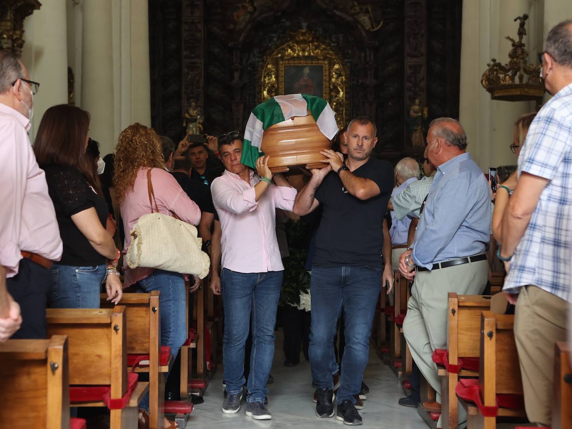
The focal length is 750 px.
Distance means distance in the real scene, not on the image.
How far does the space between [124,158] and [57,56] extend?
3550mm

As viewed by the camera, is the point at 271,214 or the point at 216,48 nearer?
the point at 271,214

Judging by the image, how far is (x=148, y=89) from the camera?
1291 centimetres

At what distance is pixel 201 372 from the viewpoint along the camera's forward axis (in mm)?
5773

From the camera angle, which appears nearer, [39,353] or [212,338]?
[39,353]

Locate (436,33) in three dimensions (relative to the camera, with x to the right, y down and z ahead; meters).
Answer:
(2.90, -3.49, 14.42)

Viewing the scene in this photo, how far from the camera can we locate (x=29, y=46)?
24.3 ft

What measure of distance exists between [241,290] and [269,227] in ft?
1.47

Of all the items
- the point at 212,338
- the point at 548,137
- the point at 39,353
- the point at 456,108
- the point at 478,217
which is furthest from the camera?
the point at 456,108

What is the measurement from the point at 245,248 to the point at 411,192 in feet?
4.05

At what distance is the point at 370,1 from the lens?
14.6 m

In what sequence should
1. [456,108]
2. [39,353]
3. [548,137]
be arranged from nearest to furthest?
[39,353]
[548,137]
[456,108]

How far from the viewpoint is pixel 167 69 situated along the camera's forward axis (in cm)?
1444

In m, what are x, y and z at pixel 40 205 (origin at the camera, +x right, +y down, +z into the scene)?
(-0.95, -0.04, 2.88)

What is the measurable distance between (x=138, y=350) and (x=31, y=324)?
1182mm

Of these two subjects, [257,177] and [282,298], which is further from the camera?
[282,298]

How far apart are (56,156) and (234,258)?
164 cm

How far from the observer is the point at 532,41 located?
10.1 metres

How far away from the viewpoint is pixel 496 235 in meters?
3.17

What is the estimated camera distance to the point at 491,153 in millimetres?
10438

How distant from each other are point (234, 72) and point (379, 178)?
10116mm

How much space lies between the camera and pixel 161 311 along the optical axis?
450 centimetres

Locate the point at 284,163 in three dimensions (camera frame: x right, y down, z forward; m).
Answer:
(-0.01, -0.30, 4.35)
